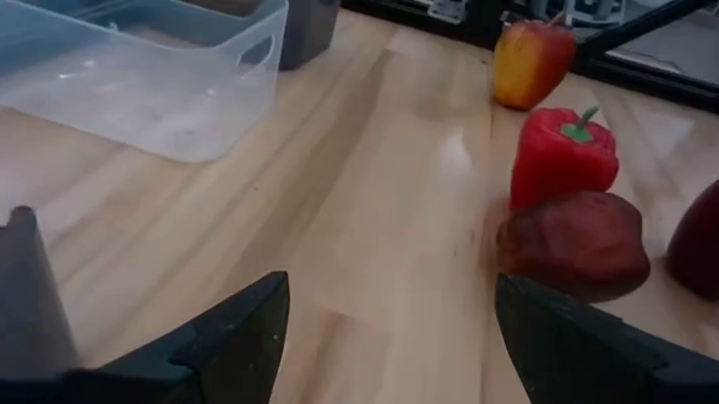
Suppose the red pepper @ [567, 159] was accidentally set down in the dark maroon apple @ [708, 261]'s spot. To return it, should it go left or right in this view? Left
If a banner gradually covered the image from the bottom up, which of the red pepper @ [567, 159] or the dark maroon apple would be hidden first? The dark maroon apple
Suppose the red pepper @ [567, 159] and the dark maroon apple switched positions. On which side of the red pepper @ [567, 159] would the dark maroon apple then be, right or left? Left
